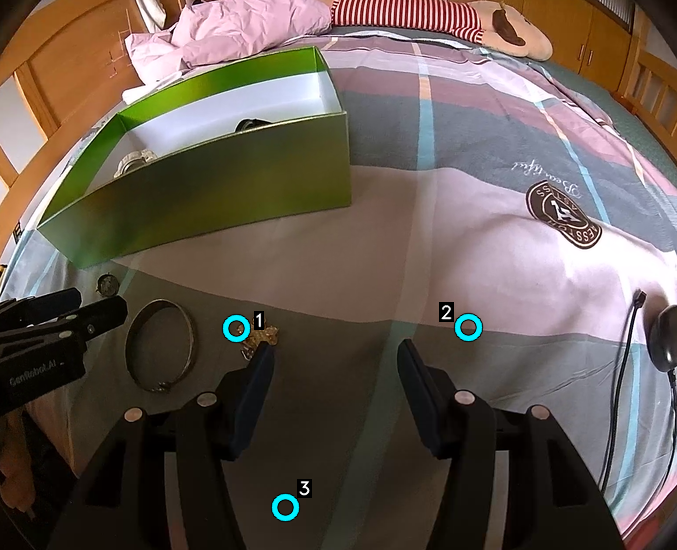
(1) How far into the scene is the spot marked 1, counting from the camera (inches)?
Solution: About 5.7 inches
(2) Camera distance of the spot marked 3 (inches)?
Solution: About 3.7 inches
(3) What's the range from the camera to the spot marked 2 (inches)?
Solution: About 5.4 inches
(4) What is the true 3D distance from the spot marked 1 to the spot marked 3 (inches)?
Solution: About 4.1 inches
